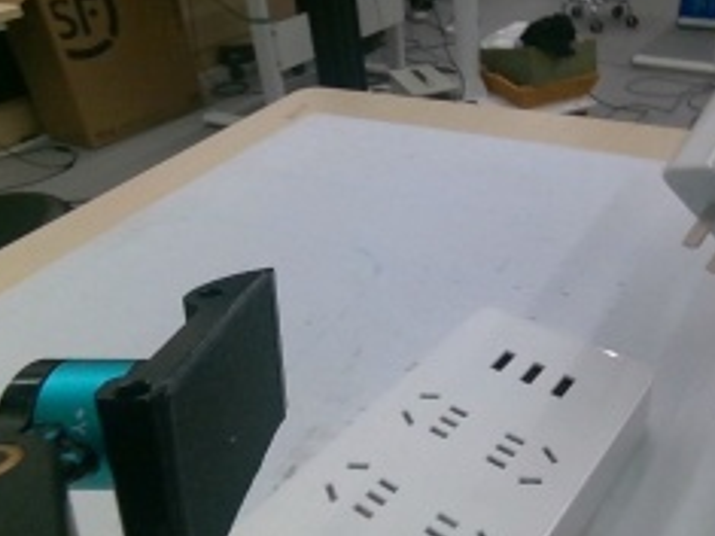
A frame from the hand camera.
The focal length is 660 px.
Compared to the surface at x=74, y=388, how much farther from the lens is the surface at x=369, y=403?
21.9 centimeters
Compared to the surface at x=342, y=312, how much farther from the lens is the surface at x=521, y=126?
21.6 centimeters
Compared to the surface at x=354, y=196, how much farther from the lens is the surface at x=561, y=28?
163.1 centimeters
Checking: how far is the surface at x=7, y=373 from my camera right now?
35.6 centimeters
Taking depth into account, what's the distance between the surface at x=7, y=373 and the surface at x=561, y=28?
211.3 centimeters
